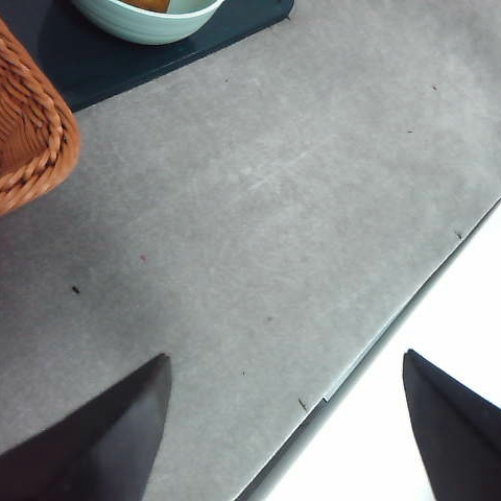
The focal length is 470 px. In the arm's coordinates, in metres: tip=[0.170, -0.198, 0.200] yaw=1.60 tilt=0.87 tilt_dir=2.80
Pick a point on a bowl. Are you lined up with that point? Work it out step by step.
Bowl: pixel (150, 16)
Where the gripper would land if lowered vertically: (169, 425)
Error right in the picture ≈ -0.047 m
Error up in the picture ≈ 0.241 m
Picture right, in the arm's axes = (cos(yaw), sin(yaw)) = (cos(1.60), sin(1.60)) = (-0.029, 1.000)
Picture up, in the arm's axes = (-sin(yaw), cos(yaw)) = (-1.000, -0.029)
Move = error right · picture right + error up · picture up = -0.047 · (-0.029, 1.000) + 0.241 · (-1.000, -0.029) = (-0.240, -0.054) m
New position = tip + move = (0.170, -0.198) + (-0.240, -0.054) = (-0.070, -0.252) m
Length of the move = √((-0.240)² + (-0.054)²) = 0.246 m
Lined up (within 0.02 m)? 0.246 ≥ 0.02, so no
